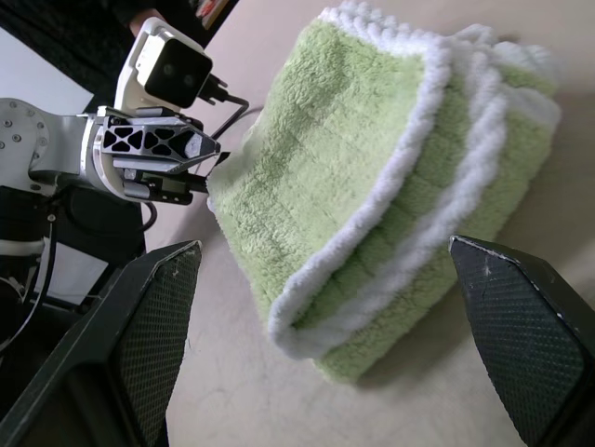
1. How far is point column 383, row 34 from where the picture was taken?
Around 0.140 metres.
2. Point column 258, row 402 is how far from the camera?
About 0.171 metres.
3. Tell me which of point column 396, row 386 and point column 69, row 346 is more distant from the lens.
Probably point column 396, row 386.
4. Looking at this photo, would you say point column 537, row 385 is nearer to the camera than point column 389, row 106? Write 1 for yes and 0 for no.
1
